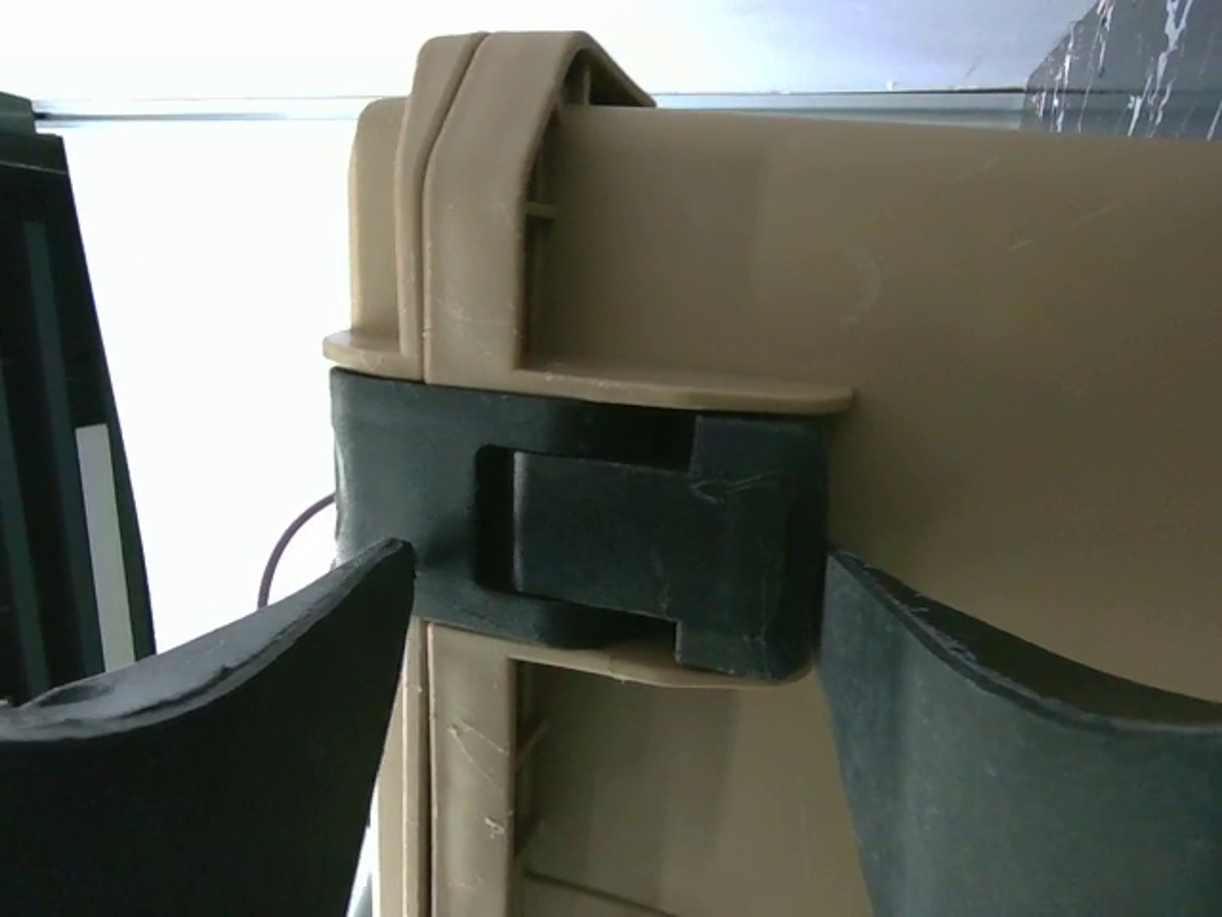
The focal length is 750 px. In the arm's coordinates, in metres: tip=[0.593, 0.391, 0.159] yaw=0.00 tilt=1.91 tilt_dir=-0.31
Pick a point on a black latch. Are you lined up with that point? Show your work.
Black latch: at (566, 524)
Going straight down, the gripper lands at: (785, 604)
Offset right in the image ≈ -0.005 m
Offset up in the image ≈ -0.012 m (measured in the arm's xy plane; from this camera angle, the point appears above the landing spot)
Image right, in the arm's axes = (cos(yaw), sin(yaw)) = (cos(0.00), sin(0.00)) = (1.000, 0.000)
Image up, in the arm's axes = (-sin(yaw), cos(yaw)) = (0.000, 1.000)
Move = offset right * image right + offset up * image up = -0.005 * (1.000, 0.000) + (-0.012) * (0.000, 1.000) = (-0.005, -0.012) m
New position = tip + move = (0.593, 0.391) + (-0.005, -0.012) = (0.588, 0.379) m
Distance to move = sqrt((-0.005)^2 + (-0.012)^2) = 0.013 m
Lined up (within 0.02 m)? 0.013 < 0.02, so yes
